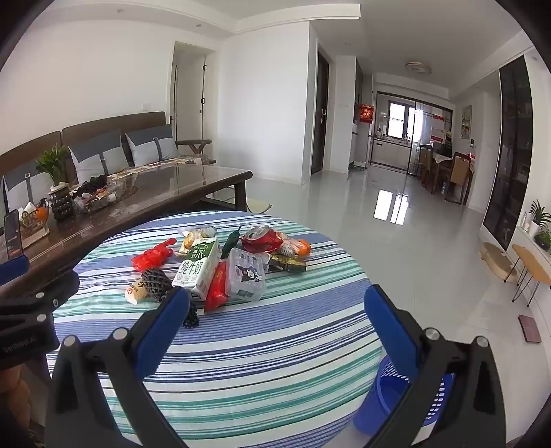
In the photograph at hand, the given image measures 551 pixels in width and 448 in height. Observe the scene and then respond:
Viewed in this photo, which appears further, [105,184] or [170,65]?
[170,65]

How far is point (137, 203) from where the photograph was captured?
627mm

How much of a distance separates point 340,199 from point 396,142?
3780mm

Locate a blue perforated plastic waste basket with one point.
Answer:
[389,396]

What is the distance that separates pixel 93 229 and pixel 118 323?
0.379 m

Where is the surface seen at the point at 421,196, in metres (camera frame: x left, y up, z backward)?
(-2.399, 0.568, -2.833)

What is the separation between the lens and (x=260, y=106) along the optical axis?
2.431 meters

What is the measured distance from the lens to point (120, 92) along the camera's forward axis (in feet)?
4.626

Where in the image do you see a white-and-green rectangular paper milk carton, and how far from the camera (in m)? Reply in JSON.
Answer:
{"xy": [197, 267], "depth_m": 0.317}

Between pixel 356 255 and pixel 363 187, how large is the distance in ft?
6.375

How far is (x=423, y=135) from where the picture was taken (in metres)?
3.899

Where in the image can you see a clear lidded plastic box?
[246,273]

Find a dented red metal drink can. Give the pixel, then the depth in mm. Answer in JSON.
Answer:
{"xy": [263, 237], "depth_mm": 402}

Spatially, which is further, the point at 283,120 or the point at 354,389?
the point at 283,120

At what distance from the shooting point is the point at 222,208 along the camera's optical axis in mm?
1136

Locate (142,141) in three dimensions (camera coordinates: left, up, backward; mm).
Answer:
(1354, 919, -1706)

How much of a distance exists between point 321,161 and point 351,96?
1342 mm

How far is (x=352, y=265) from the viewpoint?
1.398ft

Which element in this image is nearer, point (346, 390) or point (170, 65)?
point (346, 390)

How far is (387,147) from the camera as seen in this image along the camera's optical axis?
4668mm

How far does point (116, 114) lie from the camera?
148.8 centimetres

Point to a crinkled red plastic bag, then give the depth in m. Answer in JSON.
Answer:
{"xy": [151, 257], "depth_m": 0.364}

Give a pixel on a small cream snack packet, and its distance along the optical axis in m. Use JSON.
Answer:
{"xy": [136, 291], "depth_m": 0.284}
